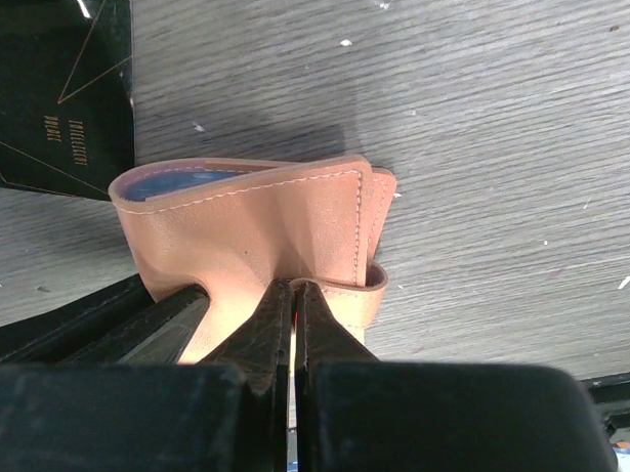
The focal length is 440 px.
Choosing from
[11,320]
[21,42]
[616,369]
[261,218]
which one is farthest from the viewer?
[616,369]

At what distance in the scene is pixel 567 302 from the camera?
0.679 ft

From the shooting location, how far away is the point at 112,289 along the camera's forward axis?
13.8 centimetres

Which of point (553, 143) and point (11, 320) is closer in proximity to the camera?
point (553, 143)

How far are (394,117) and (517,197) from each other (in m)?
0.06

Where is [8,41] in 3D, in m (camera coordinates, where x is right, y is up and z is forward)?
(-0.070, 0.045, 0.099)

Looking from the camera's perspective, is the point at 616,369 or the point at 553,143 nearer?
the point at 553,143

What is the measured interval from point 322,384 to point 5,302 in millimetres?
179

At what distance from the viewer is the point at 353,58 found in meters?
0.11

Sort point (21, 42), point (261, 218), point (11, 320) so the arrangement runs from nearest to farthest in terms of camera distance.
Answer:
1. point (21, 42)
2. point (261, 218)
3. point (11, 320)

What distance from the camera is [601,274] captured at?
0.19m

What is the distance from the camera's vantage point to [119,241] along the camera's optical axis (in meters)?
0.15

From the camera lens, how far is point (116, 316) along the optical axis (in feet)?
0.44

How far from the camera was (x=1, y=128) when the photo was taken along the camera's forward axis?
115 mm

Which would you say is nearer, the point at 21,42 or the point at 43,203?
the point at 21,42

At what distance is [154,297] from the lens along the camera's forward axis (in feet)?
0.47

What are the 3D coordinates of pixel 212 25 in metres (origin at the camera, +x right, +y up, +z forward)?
(-0.024, 0.049, 0.102)

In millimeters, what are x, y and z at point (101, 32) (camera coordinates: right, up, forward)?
(-49, 47, 100)

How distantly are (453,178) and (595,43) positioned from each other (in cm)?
5.1

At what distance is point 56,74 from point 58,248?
0.07 meters

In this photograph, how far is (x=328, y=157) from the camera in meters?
0.13

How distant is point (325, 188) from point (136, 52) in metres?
0.06

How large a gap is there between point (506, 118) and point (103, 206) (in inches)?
4.91
